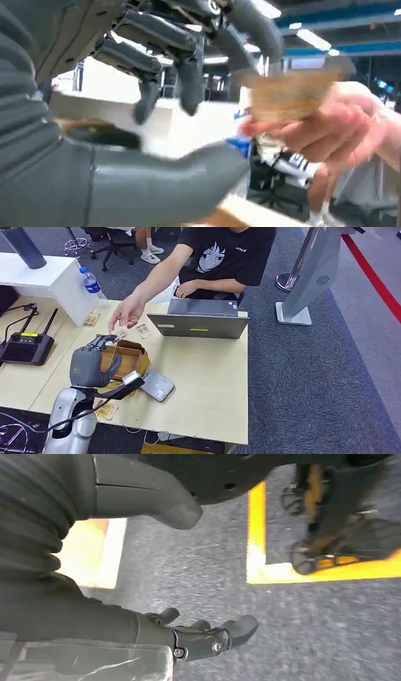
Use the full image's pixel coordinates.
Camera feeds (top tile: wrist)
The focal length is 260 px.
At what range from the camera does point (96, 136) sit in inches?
39.10

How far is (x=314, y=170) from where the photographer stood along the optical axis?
5.268 ft

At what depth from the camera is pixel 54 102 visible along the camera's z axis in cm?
131.6

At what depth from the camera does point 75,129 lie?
41.46 inches

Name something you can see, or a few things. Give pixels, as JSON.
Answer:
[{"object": "card", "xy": [287, 94]}]
